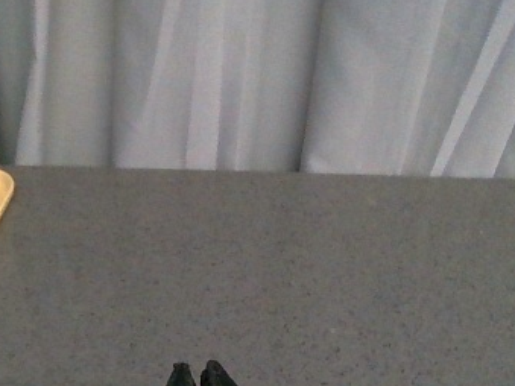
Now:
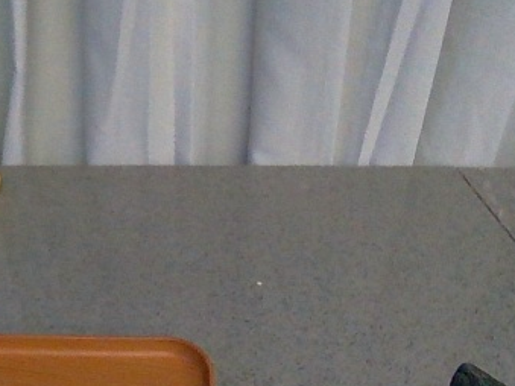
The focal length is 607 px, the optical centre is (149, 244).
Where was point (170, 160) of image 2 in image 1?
[212, 164]
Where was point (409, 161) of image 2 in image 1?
[490, 173]
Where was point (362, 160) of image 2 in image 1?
[435, 169]
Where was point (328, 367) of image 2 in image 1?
out of view
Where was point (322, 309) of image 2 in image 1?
[415, 368]
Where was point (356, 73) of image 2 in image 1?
[441, 71]
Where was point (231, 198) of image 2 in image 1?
[287, 214]
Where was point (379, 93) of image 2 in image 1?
[466, 95]
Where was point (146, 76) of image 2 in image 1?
[191, 68]
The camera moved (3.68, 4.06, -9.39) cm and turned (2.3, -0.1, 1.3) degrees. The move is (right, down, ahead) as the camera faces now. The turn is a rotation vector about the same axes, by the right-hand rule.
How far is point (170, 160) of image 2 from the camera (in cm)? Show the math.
Match in image 1: (212, 164)
Lens distortion: small
With the camera's turn undone = (212, 164) rotated by (-2.3, 0.1, -1.3) degrees = (211, 187)
Parallax in x = 211 - 170 = 41 px
Pixels from centre = 211 - 149 = 62 px
Depth = (focal length · move right - pixels from centre · move ahead) / parallax = (607 · 3.68 - 62 · (-9.39)) / 41 = (2233.76 - (-582.18)) / 41 = 2815.94 / 41 = 68.7 cm
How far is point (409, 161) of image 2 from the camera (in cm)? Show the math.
Match in image 1: (490, 173)
Lens distortion: small
With the camera's turn undone = (490, 173) rotated by (-2.3, 0.1, -1.3) degrees = (489, 190)
Parallax in x = 489 - 409 = 80 px
Pixels from centre = 489 - 149 = 340 px
Depth = (focal length · move right - pixels from centre · move ahead) / parallax = (607 · 3.68 - 340 · (-9.39)) / 80 = (2233.76 - (-3192.6)) / 80 = 5426.36 / 80 = 67.8 cm
